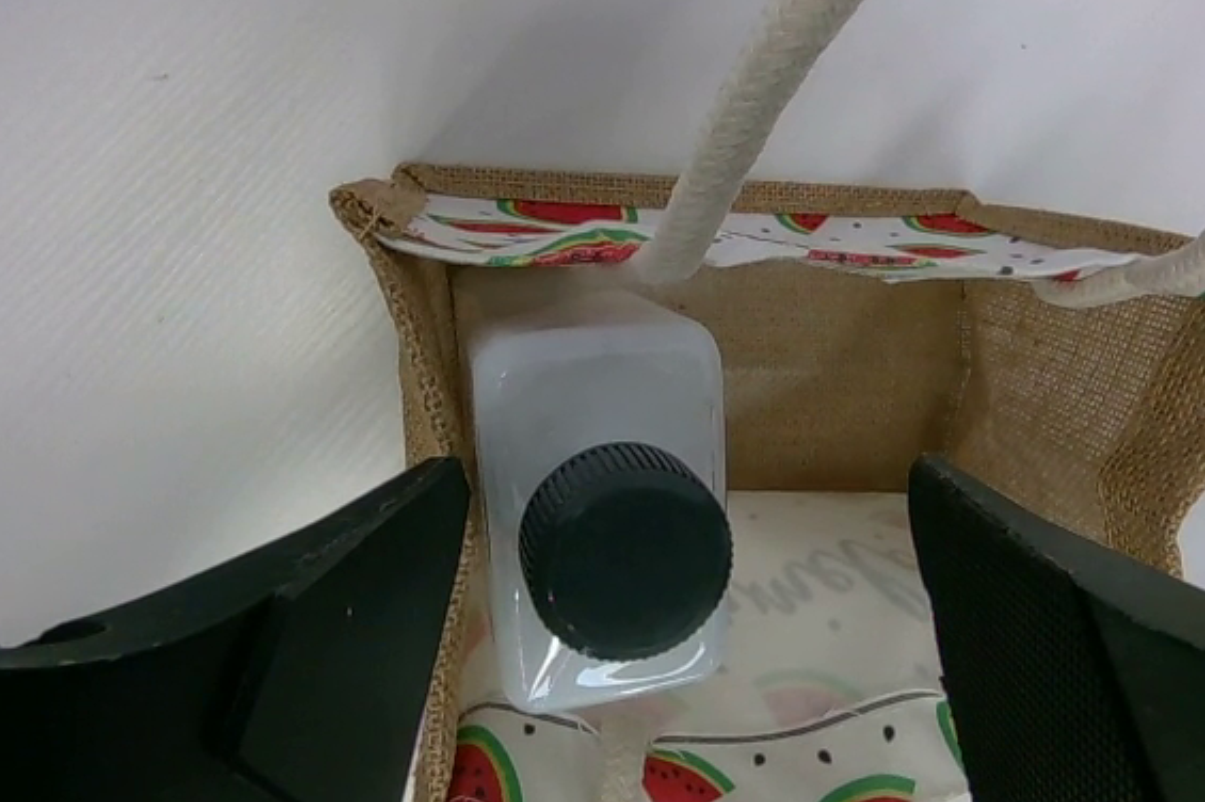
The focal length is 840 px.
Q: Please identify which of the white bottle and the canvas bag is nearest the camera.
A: white bottle
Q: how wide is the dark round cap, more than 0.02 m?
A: Yes
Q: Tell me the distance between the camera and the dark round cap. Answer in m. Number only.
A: 0.132
